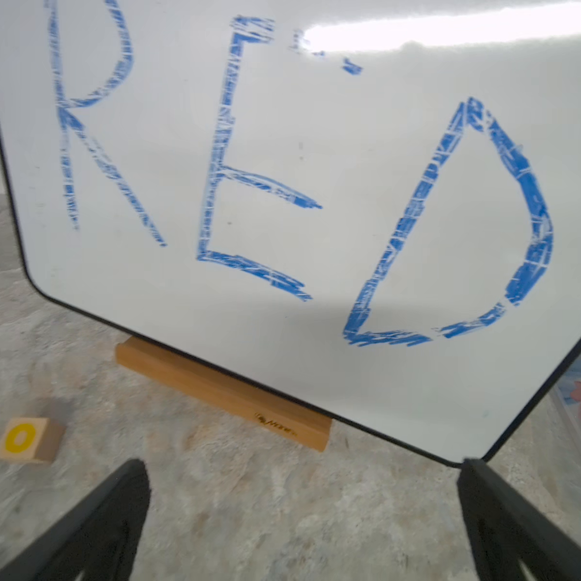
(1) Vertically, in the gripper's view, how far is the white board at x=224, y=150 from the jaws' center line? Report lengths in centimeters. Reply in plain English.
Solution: 7.0 centimeters up in the tool frame.
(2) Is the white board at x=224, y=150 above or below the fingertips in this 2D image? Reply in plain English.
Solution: The white board at x=224, y=150 appears above the fingertips in the 2D image.
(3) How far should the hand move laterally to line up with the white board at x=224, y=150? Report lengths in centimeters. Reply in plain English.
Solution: Approximately 5.4 centimeters left.
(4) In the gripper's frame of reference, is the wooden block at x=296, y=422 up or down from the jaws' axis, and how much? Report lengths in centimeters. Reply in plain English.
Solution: Move the gripper 11.4 centimeters down.
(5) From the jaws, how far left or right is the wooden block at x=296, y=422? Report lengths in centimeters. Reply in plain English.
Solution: 1.2 centimeters left.
